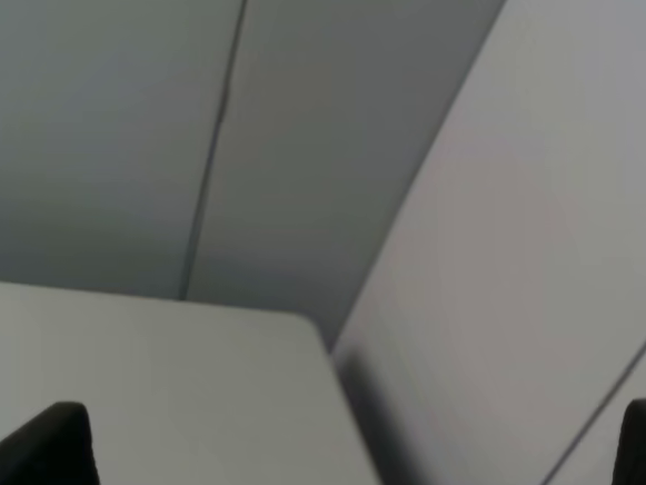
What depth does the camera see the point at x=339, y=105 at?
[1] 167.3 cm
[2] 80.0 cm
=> 2
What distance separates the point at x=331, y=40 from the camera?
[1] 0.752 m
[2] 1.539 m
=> 1
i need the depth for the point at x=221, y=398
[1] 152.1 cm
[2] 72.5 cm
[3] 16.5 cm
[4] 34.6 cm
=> 2
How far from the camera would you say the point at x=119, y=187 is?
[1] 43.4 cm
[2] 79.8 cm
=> 2
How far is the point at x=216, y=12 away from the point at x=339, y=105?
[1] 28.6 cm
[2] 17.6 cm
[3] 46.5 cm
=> 2
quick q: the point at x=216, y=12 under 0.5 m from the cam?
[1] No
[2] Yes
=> 1
